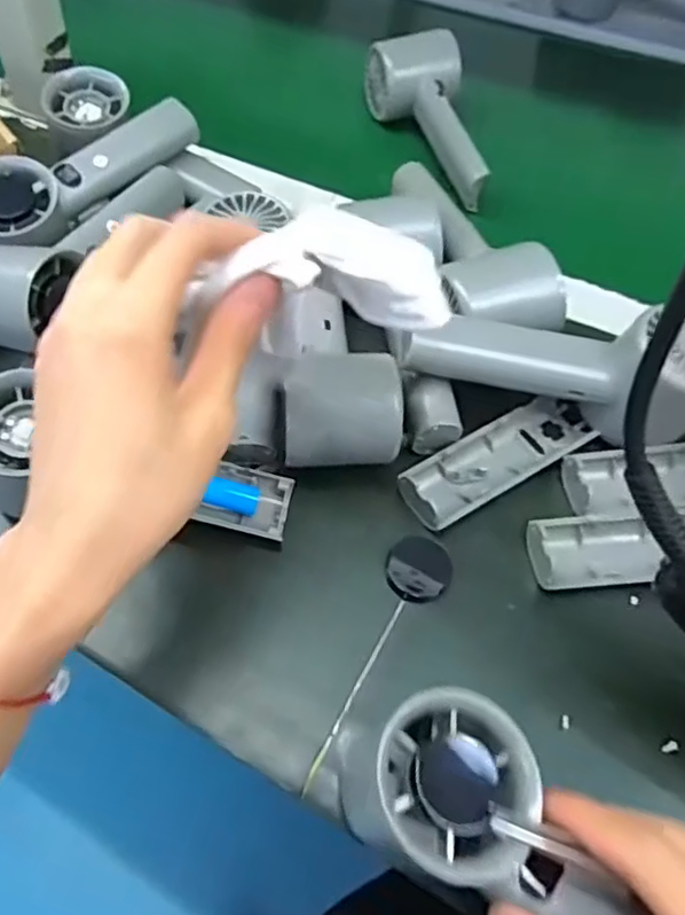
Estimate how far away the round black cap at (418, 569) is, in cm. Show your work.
Edge pixels: (384, 569), (452, 569)
Physical span ≈ 3.3 cm
Span in pixels = 452 - 384 = 68 px
Focal length ≈ 700 px
Distance = focal length * physical span / span in pixels = 700 * 3.3 / 68 = 34.0 cm
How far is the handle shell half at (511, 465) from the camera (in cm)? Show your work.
Edge pixels: (408, 508), (578, 406)
Physical span ≈ 10.2 cm
Span in pixels = sqrt((578 - 408)^2 + (508 - 406)^2) = 198 px
Distance = focal length * physical span / span in pixels = 700 * 10.2 / 198 = 36.1 cm
